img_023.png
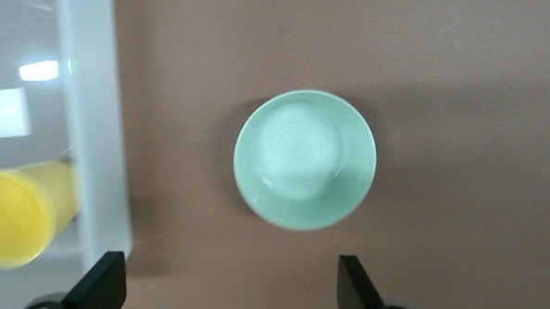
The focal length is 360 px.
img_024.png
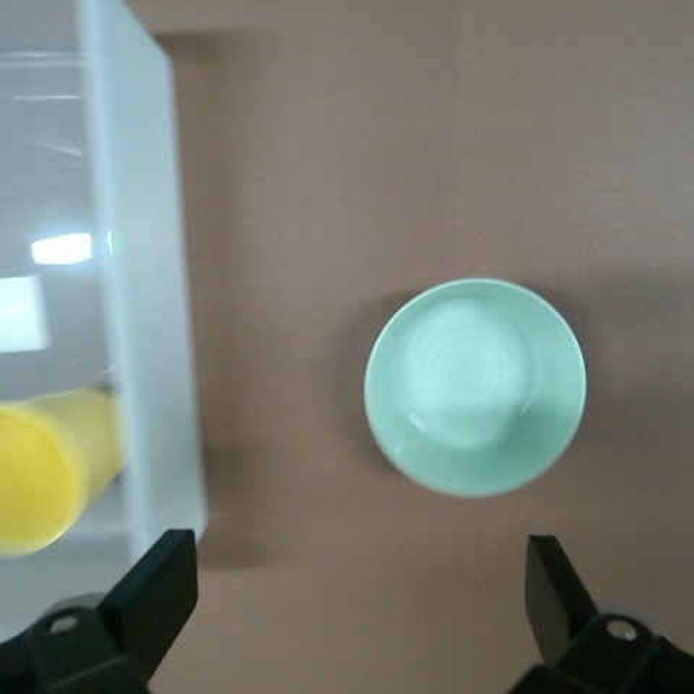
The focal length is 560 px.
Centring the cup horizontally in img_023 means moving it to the right.
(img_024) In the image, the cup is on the left.
